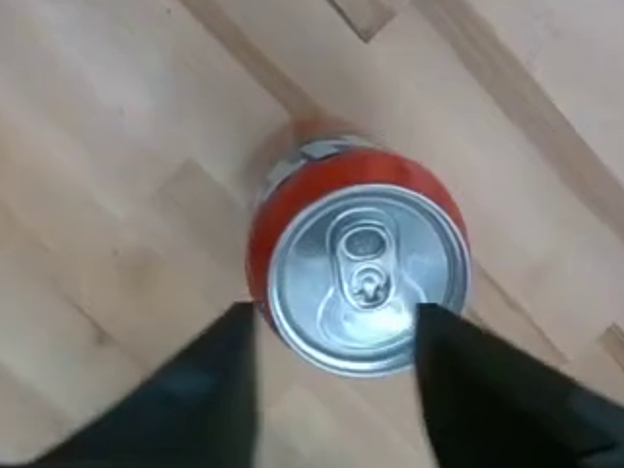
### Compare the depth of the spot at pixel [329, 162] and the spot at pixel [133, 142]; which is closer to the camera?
The spot at pixel [329, 162]

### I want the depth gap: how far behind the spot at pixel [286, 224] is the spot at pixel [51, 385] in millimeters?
136 millimetres

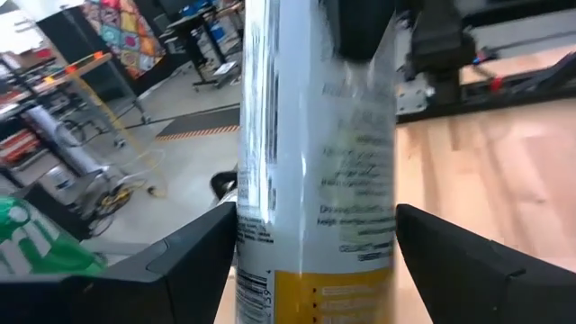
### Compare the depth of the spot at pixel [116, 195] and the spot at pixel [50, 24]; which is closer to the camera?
The spot at pixel [116, 195]

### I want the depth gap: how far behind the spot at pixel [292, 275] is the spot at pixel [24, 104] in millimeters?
2392 millimetres

